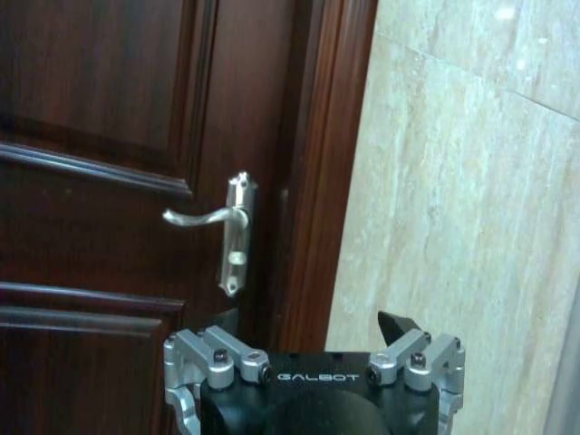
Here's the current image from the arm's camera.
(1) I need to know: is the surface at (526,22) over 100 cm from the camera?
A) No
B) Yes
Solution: A
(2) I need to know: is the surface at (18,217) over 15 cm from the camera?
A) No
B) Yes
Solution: B
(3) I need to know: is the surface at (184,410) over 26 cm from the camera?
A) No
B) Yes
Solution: A
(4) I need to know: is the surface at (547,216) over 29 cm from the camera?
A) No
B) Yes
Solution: B
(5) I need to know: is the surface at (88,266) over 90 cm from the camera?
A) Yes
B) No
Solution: B
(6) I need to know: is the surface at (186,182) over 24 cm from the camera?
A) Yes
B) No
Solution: A
